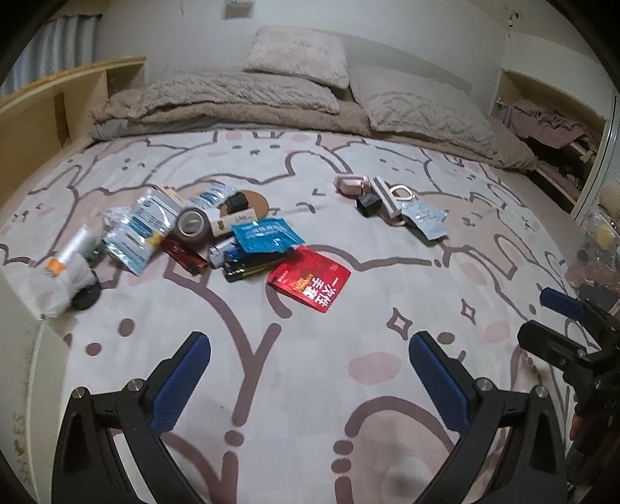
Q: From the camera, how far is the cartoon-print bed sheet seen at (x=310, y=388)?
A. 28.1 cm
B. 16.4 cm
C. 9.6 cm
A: B
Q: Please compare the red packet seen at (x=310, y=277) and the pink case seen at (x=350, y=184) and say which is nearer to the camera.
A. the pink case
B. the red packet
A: B
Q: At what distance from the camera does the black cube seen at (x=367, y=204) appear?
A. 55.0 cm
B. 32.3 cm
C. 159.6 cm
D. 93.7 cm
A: B
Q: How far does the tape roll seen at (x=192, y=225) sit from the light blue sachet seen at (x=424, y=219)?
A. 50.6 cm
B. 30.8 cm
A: B
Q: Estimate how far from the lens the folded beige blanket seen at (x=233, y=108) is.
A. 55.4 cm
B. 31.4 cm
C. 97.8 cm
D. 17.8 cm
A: A
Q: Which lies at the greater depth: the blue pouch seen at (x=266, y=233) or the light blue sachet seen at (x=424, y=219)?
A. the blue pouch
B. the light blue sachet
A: B
